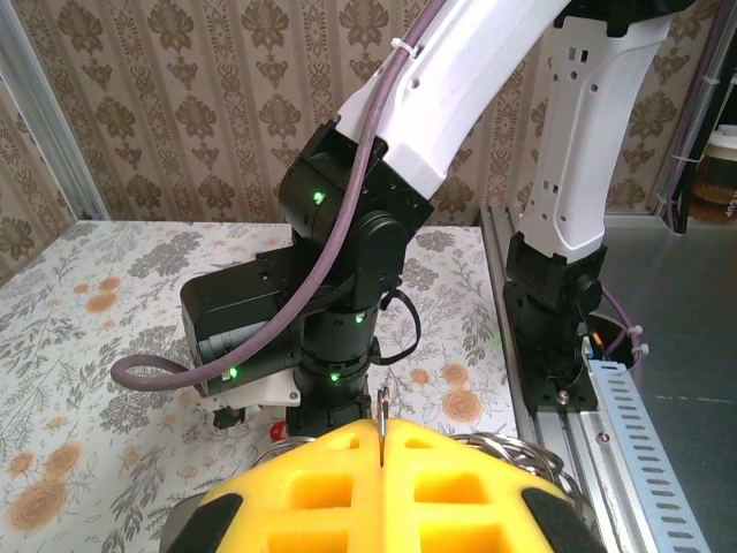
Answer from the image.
> Is the spot at 564,343 set back farther from the camera than the spot at 386,36?
[A] No
[B] Yes
A
> Next: depth of the spot at 498,120 minus depth of the spot at 635,508.
[A] 7 inches
[B] 12 inches
B
> What's the as-the-crow-flies distance from the spot at 498,120 to the spot at 65,331?
[A] 26 inches
[B] 43 inches
[C] 71 inches
A
> which one is more distant the spot at 661,485 or the spot at 65,331
[A] the spot at 65,331
[B] the spot at 661,485
A
> How far into the scene is the spot at 48,44, counting from the camera?
[A] 27 inches
[B] 42 inches
A
